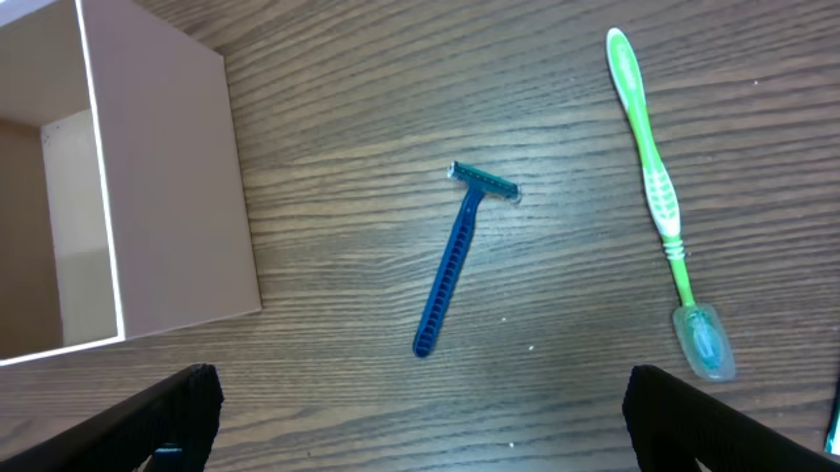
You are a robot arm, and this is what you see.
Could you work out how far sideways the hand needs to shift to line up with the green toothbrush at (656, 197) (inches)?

4.8 in to the right

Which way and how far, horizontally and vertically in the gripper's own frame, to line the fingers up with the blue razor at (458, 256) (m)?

0.024 m to the right, then 0.045 m down

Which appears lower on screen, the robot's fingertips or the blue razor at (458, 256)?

the robot's fingertips

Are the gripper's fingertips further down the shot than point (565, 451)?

no

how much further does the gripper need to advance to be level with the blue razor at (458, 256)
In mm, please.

153 mm

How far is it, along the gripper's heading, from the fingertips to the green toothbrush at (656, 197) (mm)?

135 mm

